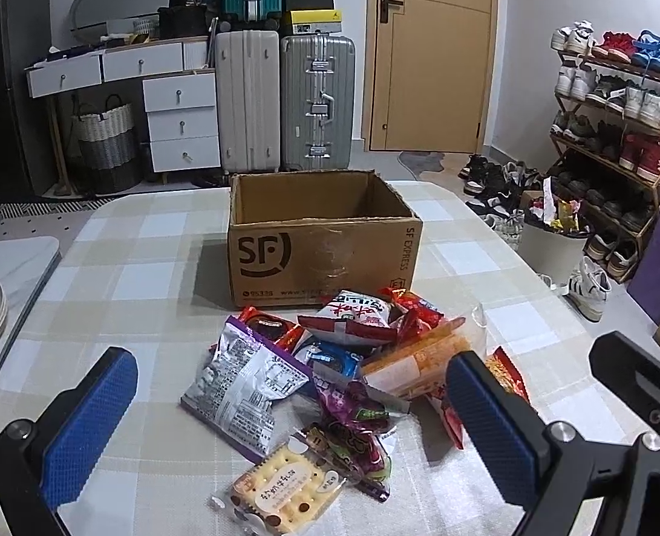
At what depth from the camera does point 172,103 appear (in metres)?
1.885

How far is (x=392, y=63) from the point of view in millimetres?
2607

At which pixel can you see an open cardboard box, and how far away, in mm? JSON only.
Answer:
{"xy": [323, 243], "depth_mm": 483}

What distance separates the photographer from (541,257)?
1.357 meters

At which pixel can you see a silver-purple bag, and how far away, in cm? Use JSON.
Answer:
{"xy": [245, 394], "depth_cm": 33.3}

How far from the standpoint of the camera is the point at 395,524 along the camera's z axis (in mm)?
263

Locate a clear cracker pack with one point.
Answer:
(281, 490)

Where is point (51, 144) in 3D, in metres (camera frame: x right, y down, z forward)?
(-1.945, -0.850, 1.962)

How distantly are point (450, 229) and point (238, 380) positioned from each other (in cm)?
56.3

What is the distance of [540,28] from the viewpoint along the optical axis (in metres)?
2.151

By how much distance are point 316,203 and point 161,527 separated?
1.757ft

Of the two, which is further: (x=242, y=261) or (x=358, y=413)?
(x=242, y=261)

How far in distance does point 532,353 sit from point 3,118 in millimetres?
2632

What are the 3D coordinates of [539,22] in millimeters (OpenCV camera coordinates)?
(1753, -1899, 2139)

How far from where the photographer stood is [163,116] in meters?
1.923

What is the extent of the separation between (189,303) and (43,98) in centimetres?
243.8

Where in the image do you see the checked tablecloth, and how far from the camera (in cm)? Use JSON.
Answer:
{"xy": [157, 264], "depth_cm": 58.4}

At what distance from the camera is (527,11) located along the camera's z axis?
7.295 ft

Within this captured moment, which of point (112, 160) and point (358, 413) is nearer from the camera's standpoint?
point (358, 413)

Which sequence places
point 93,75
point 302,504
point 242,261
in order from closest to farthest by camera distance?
point 302,504 < point 242,261 < point 93,75

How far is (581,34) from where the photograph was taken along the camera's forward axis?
4.848ft
